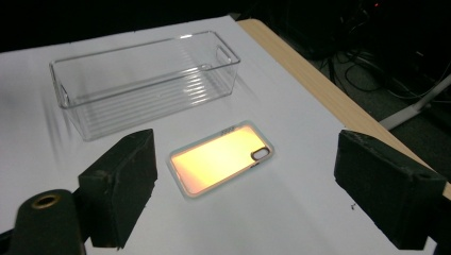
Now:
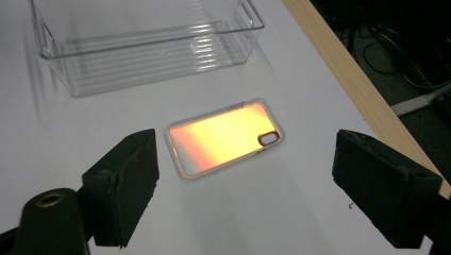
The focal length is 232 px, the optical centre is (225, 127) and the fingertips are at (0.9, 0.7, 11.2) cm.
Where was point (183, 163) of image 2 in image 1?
[186, 184]
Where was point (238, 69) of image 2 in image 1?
[225, 100]
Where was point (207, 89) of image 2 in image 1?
[201, 120]
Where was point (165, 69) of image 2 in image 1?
[162, 108]
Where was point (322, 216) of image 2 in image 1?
[323, 218]
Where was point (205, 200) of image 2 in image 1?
[209, 214]
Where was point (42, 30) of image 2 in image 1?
[60, 89]
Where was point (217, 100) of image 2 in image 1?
[210, 127]
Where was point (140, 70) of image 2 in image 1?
[141, 112]
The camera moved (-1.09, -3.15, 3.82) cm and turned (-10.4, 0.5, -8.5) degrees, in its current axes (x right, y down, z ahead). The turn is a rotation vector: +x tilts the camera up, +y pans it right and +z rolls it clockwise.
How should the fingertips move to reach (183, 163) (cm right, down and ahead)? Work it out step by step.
Same point in image 1: (186, 184)
Lens distortion: small
Corrected for the turn = (186, 184) rotated by (10.4, -0.5, 8.5) degrees = (180, 135)
Parallax in y = 135 - 163 = -28 px
Pixels from centre = 135 - 127 = 8 px
Depth = (focal length · move down - pixels from centre · move ahead) / parallax = (232 · (-3.15) - 8 · 3.82) / (-28) = (-730.8 - 30.56) / (-28) = -761.36 / (-28) = 27.2 cm
Right of the camera = (x - centre x) · depth / focal length = (183 - 225) · 27.2 / 232 = -4.9 cm
Down from the camera = (y - centre y) · depth / focal length = (163 - 127) · 27.2 / 232 = 4.2 cm
From the fingertips = (right, down, depth) - fingertips = (-4.9, 4.2, 27.2) - (0.9, 0.7, 11.2) = (-5.8, 3.5, 16.0) cm
Would closing now pinch that exact spot? no
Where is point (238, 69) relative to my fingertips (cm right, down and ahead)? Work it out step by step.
Same point in image 1: (225, 100)
Lens distortion: small
Corrected for the turn = (225, 100) rotated by (10.4, -0.5, 8.5) degrees = (230, 56)
Parallax in y = 56 - 69 = -13 px
Pixels from centre = 56 - 127 = -71 px
Depth = (focal length · move down - pixels from centre · move ahead) / parallax = (232 · (-3.15) - (-71) · 3.82) / (-13) = (-730.8 - (-271.22)) / (-13) = -459.58 / (-13) = 35.4 cm
Right of the camera = (x - centre x) · depth / focal length = (238 - 225) · 35.4 / 232 = 2.0 cm
Down from the camera = (y - centre y) · depth / focal length = (69 - 127) · 35.4 / 232 = -8.8 cm
From the fingertips = (right, down, depth) - fingertips = (2.0, -8.8, 35.4) - (0.9, 0.7, 11.2) = (1.1, -9.5, 24.2) cm
Would closing now pinch that exact spot? no
